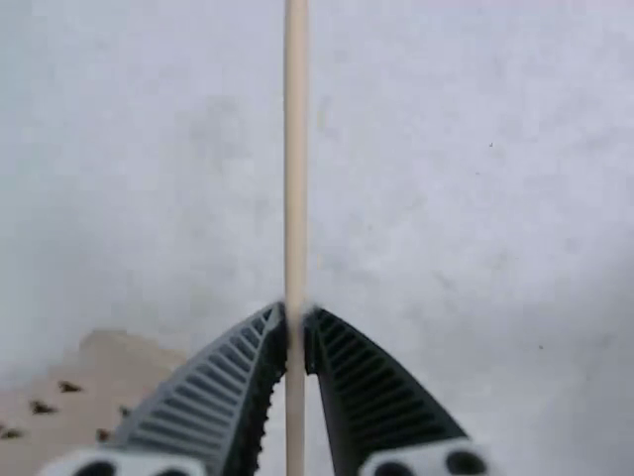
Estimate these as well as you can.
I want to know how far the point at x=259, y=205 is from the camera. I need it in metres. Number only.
0.219

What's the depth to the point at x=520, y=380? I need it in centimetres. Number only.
22.7

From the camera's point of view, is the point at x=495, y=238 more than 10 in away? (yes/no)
No.

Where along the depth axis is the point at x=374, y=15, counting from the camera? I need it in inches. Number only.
7.4

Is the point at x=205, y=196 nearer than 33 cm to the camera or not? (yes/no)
Yes.

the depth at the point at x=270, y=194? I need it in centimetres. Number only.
21.7

